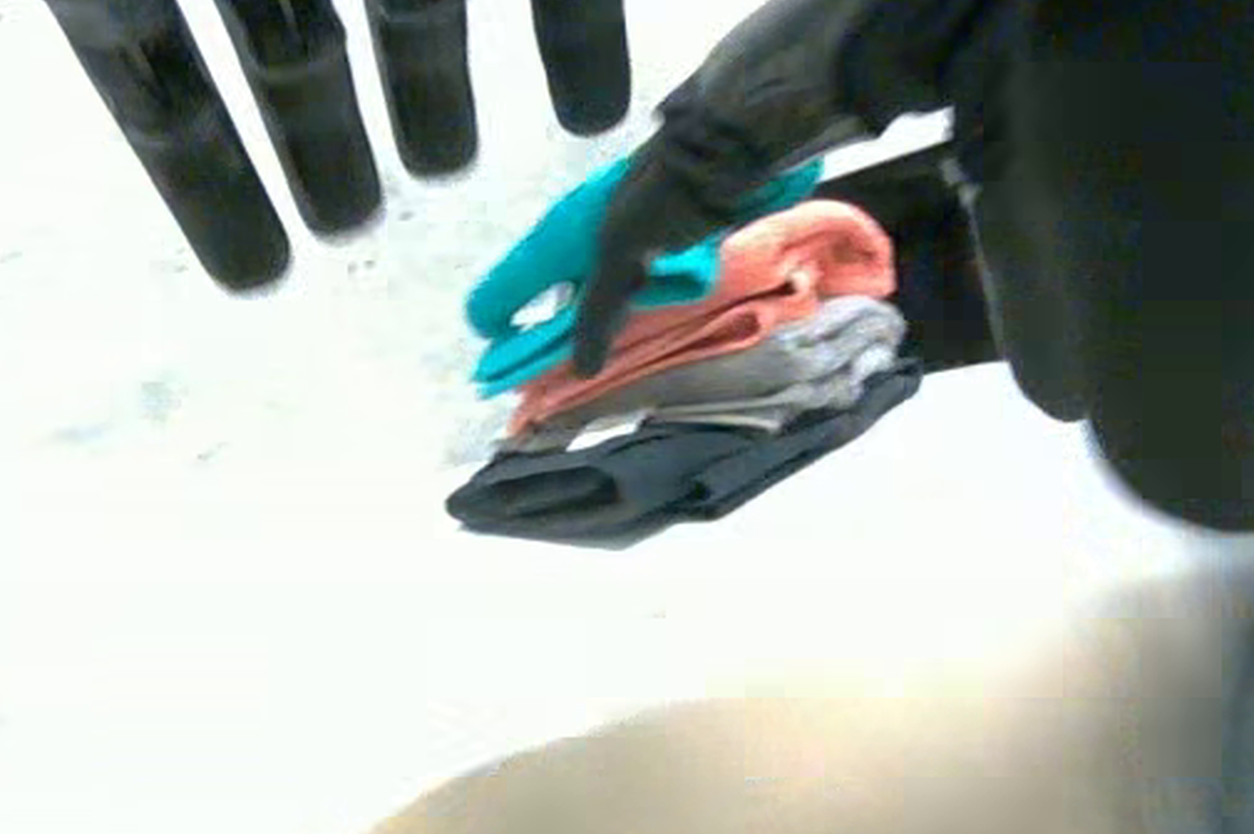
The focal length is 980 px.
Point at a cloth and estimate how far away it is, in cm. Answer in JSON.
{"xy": [649, 480], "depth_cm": 51.6}
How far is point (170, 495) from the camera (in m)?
0.72
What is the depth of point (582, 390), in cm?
59.1
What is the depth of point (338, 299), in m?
0.87
